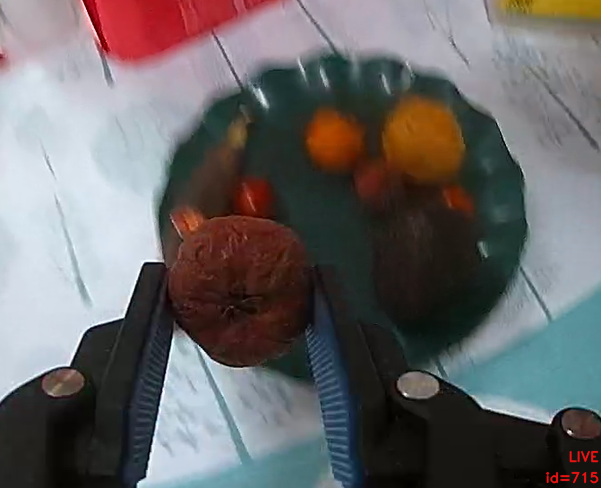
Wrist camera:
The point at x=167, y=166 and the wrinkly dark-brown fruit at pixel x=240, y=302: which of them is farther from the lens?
point at x=167, y=166
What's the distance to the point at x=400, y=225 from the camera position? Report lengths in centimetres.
30.7
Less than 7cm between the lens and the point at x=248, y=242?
no
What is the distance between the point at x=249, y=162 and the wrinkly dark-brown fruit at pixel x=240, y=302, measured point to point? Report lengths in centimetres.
28.2
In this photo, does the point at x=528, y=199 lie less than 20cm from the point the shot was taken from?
no
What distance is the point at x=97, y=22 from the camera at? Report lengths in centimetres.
38.7
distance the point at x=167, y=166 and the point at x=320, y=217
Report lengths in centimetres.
10.8
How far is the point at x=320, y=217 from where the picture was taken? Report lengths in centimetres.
36.4
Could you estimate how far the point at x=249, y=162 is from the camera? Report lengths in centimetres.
38.2
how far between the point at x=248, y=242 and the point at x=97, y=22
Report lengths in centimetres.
35.7
